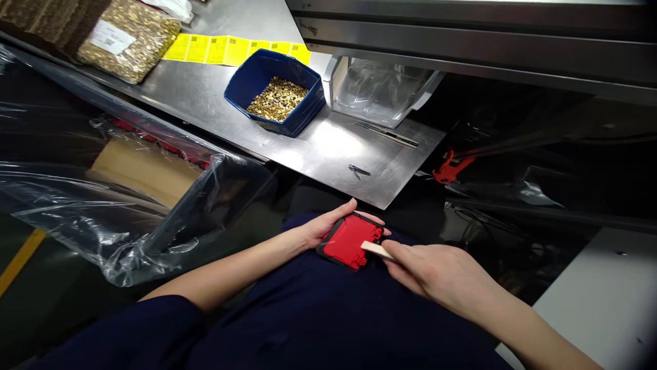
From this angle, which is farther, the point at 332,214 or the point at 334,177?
the point at 334,177

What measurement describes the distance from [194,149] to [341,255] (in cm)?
39.0

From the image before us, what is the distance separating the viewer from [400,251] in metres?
0.204

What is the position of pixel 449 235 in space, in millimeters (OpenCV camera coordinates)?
(699, 407, 992)

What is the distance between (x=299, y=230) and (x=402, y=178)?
0.278 m

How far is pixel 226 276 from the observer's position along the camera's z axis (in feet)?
0.776

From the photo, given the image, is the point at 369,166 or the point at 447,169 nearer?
the point at 369,166

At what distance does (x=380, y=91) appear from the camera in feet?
1.204

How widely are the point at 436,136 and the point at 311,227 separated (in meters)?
0.393

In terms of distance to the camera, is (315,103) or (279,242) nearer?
(279,242)

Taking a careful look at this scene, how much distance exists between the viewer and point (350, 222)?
266 mm

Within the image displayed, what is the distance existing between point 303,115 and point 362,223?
0.312 m

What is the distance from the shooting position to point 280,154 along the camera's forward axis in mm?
402

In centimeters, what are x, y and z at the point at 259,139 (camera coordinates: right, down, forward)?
(-18.7, -14.8, 40.3)

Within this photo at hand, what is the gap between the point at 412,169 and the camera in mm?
391

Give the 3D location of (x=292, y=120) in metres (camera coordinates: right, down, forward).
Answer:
(-0.086, -0.170, 0.326)

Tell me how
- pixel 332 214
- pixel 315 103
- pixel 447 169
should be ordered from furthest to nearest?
pixel 447 169, pixel 315 103, pixel 332 214

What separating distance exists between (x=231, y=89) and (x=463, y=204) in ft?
4.021

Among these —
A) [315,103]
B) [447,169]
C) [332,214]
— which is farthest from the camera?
[447,169]

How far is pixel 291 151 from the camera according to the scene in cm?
40.1

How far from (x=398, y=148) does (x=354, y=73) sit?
24.5 centimetres

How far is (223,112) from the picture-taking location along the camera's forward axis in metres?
0.406

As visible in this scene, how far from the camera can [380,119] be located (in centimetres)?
38.0
